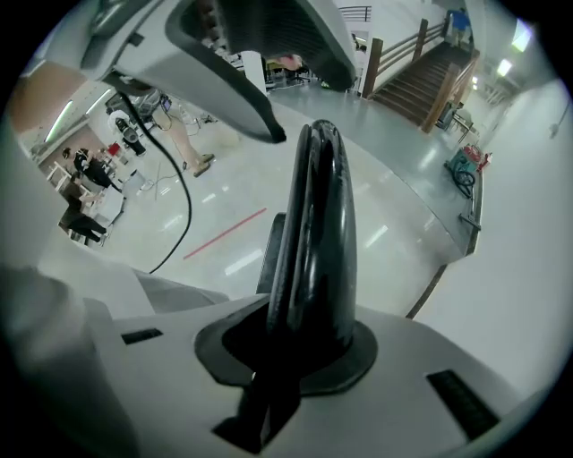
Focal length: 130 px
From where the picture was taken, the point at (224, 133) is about 153.7 cm away.
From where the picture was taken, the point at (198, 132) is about 212.0 cm away.
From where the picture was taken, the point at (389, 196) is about 112.1 cm away.
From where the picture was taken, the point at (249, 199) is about 126.9 cm away.
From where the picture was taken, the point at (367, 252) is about 98.6 cm away.
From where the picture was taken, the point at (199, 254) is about 106.3 cm away.
